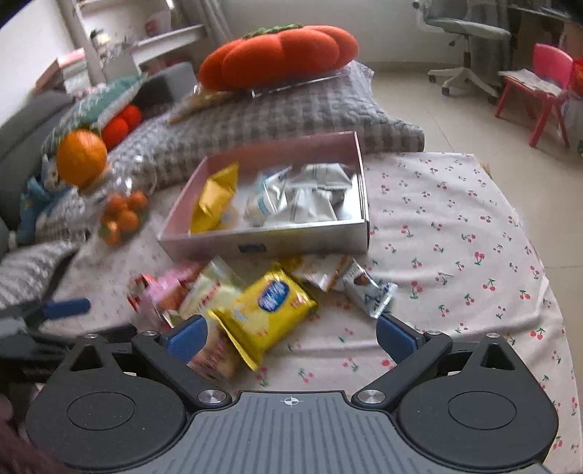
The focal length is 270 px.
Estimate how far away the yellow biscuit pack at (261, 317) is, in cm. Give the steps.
Actual span ≈ 8.0 cm
Edges: (232, 340), (301, 286)
Span in the image = √((301 − 232)² + (340 − 286)²) = 88 px
Distance = focal length × actual span ÷ span in the image = 270 × 8.0 ÷ 88 = 24.5 cm
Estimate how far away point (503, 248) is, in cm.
23.7
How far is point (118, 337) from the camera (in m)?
0.17
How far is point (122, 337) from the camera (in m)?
0.18
